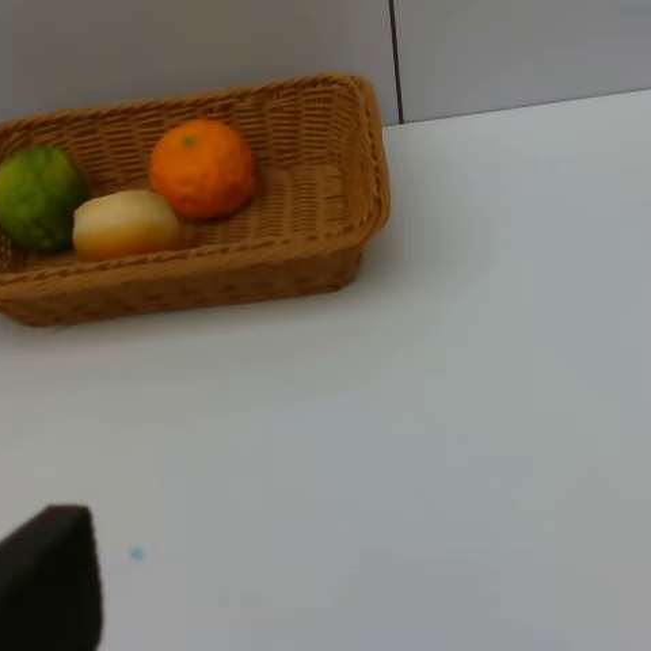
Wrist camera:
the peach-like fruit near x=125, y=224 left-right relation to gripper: left
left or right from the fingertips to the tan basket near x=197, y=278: left
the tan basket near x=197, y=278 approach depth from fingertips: 385 mm
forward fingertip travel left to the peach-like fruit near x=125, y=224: 393 mm
